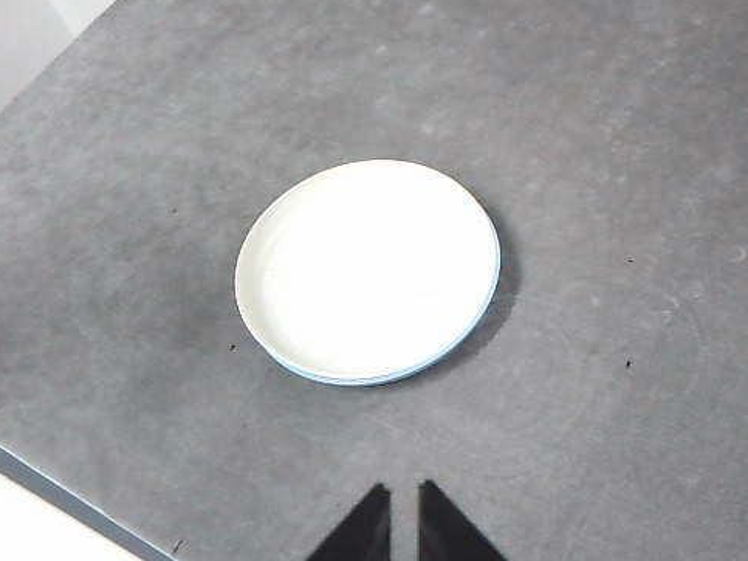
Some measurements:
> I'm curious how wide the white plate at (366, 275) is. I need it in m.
0.197
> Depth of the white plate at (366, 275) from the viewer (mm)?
544
